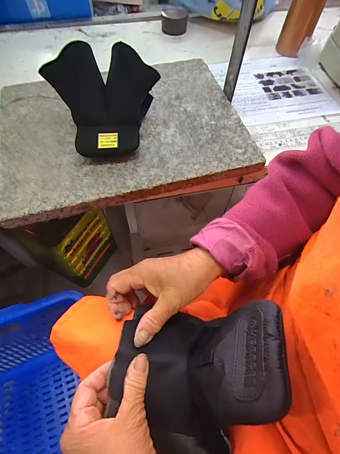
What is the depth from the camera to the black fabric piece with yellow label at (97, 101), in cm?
39.9
